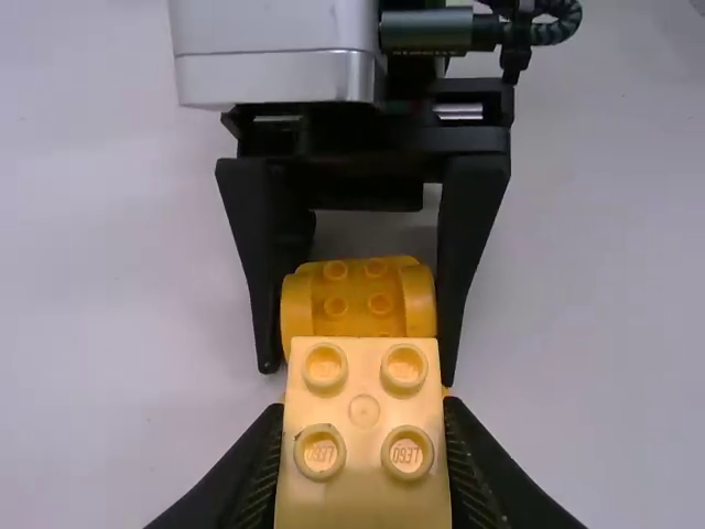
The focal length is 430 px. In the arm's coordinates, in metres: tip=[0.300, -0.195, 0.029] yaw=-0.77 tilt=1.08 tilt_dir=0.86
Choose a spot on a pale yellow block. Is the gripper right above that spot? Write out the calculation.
Pale yellow block: at (364, 475)
Where the gripper would land: (364, 424)
Error right in the picture ≈ 0.001 m
Error up in the picture ≈ -0.012 m
Picture right, in the arm's axes = (cos(yaw), sin(yaw)) = (cos(-0.77), sin(-0.77)) = (0.718, -0.696)
Picture up, in the arm's axes = (-sin(yaw), cos(yaw)) = (0.696, 0.718)
Move = error right × picture right + error up × picture up = 0.001 × (0.718, -0.696) + (-0.012) × (0.696, 0.718) = (-0.008, -0.009) m
Target = tip + move = (0.300, -0.195) + (-0.008, -0.009) = (0.292, -0.204) m
Distance to move = √((-0.008)² + (-0.009)²) = 0.012 m
Lined up (within 0.02 m)? 0.012 < 0.02, so yes
